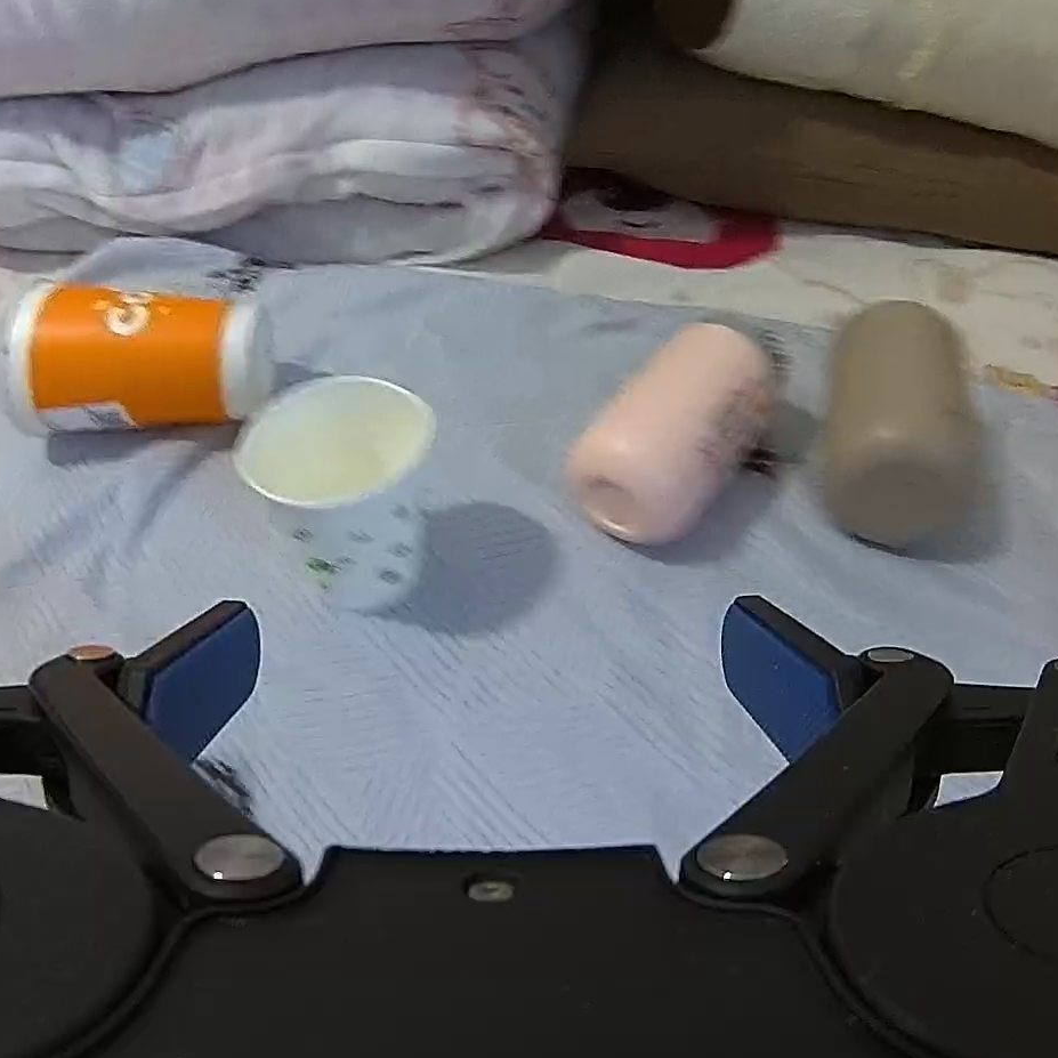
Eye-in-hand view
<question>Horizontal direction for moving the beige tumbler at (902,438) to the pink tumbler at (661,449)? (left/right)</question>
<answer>left</answer>
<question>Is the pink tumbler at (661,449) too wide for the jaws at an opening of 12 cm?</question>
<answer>no</answer>
